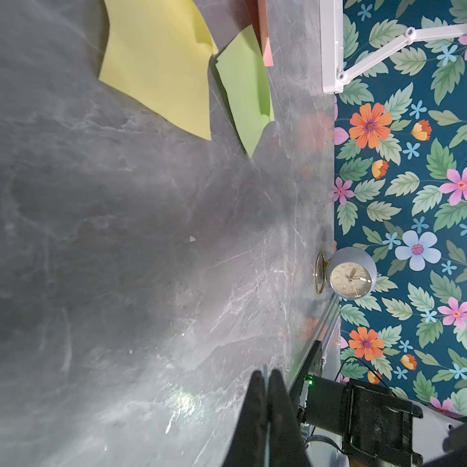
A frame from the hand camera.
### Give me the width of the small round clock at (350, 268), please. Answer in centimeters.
~8.7 cm

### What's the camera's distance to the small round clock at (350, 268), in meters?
~0.457 m

